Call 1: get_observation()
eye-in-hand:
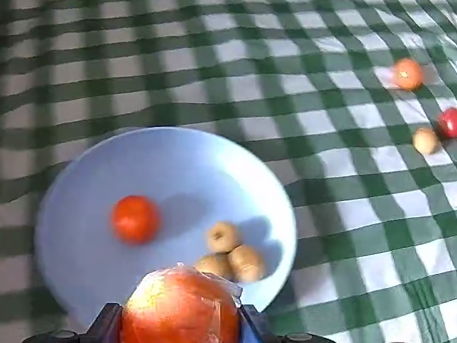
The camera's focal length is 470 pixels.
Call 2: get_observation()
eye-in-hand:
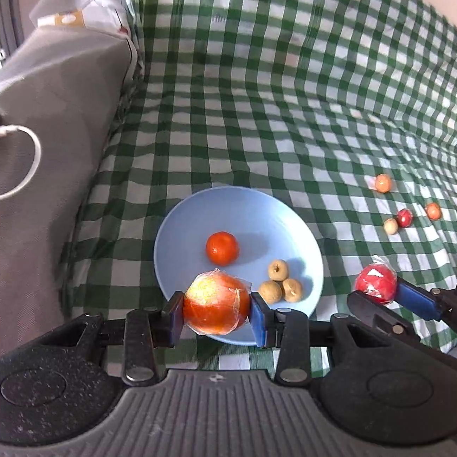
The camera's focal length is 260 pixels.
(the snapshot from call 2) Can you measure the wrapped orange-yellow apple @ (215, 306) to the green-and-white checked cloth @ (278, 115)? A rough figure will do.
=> 47 centimetres
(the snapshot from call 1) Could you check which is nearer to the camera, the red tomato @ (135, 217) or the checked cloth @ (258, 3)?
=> the red tomato
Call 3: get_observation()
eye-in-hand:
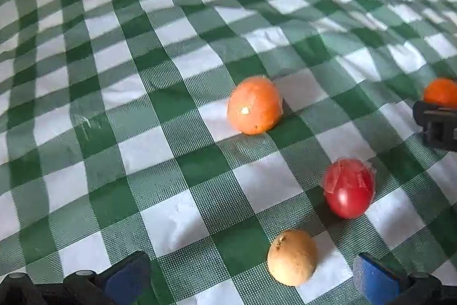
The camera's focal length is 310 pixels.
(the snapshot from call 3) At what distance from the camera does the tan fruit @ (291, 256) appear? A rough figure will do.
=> 15 centimetres
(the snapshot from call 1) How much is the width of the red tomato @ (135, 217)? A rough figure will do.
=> 4 centimetres
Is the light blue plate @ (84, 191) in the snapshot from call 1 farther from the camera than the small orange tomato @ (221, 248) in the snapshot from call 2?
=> yes
